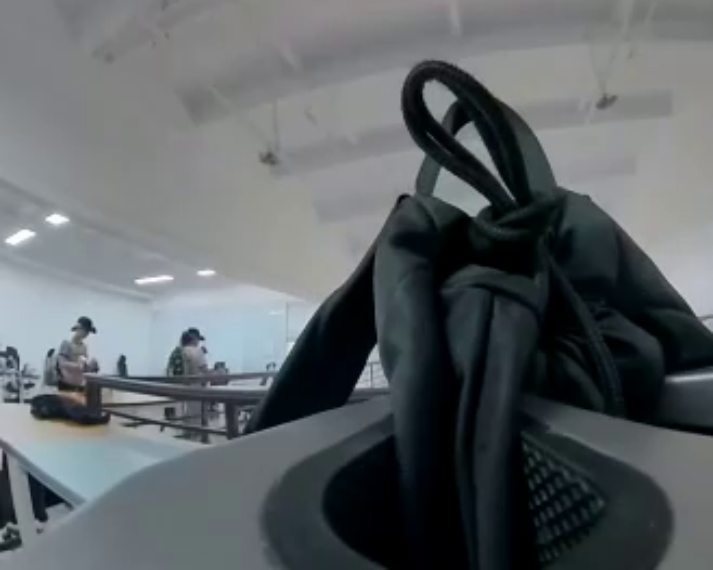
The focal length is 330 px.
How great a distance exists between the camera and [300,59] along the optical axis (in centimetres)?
259.5

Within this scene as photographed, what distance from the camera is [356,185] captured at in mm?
4852

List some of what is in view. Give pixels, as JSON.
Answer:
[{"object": "strap", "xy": [490, 428]}]

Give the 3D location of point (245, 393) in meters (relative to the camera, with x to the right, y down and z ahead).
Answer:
(-0.615, 0.596, 1.856)

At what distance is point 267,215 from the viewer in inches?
194.20

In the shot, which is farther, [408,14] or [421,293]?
[408,14]

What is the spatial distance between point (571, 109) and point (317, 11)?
9.777 feet

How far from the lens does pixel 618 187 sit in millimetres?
4114

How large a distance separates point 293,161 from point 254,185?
69.8cm

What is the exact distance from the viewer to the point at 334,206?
554.8cm

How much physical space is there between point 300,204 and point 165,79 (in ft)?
9.403

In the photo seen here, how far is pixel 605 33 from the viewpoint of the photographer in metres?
1.780

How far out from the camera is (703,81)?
1820 millimetres

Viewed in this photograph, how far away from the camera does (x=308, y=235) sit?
5.752m

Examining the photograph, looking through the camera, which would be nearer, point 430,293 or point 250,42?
point 430,293

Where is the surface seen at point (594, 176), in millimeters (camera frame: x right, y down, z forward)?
(3713, -1650, 4043)

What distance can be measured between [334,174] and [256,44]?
229.3 centimetres

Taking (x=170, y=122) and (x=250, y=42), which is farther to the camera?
(x=170, y=122)
